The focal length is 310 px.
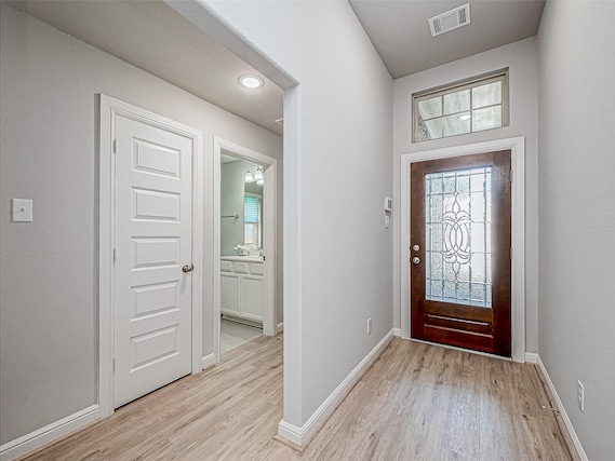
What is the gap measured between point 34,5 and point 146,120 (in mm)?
800

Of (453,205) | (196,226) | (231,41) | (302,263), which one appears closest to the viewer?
(231,41)

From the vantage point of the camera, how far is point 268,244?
360 cm

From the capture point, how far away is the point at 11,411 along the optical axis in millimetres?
1549

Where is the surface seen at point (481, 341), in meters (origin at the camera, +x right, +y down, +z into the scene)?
(1.61, 1.03, 2.94)

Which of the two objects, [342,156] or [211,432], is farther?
[342,156]

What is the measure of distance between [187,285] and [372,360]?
5.69ft

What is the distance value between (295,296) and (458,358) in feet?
6.57

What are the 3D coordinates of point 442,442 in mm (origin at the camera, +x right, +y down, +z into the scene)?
(739, 1166, 1734)

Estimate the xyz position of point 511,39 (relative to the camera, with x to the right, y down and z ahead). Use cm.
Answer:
(177, -167, 278)

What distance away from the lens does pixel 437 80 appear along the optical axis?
3188 mm

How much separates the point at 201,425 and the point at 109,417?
643 millimetres

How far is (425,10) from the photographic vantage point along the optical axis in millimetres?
2366

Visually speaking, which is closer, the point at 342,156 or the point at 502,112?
the point at 342,156

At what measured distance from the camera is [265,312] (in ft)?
11.9

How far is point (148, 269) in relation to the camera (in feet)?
7.36

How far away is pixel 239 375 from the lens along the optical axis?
2547 mm

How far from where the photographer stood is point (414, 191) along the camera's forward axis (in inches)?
129

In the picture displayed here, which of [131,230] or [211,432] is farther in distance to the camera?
[131,230]

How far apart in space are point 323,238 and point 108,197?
4.75ft

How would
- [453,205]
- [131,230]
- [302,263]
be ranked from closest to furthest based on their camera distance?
[302,263]
[131,230]
[453,205]

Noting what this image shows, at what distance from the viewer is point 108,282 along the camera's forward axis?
1982 mm

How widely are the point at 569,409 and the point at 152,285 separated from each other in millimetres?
2747
